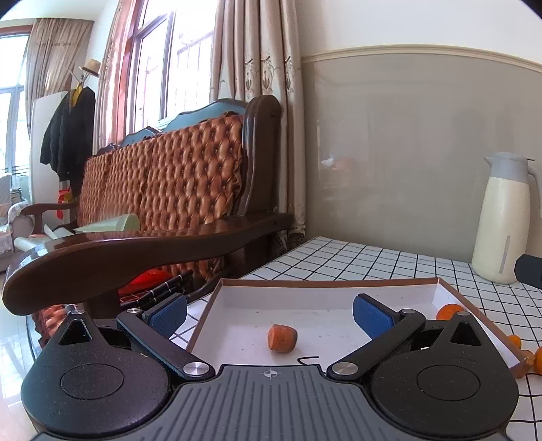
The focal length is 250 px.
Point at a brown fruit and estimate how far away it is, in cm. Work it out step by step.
Pixel: (281, 337)
Edge pixels: (267, 336), (296, 341)
Size in the image = √((296 - 267)² + (341 - 336)²) = 29 px
Physical size ≈ 3.0 cm
Depth = focal length × physical size / size in the image = 250 × 3.0 / 29 = 25.9 cm
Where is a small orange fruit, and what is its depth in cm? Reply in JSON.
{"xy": [446, 311], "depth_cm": 25.2}
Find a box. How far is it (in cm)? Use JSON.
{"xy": [230, 332], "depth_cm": 29.0}
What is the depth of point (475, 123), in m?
0.425
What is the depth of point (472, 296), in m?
0.335
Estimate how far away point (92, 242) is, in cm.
27.2
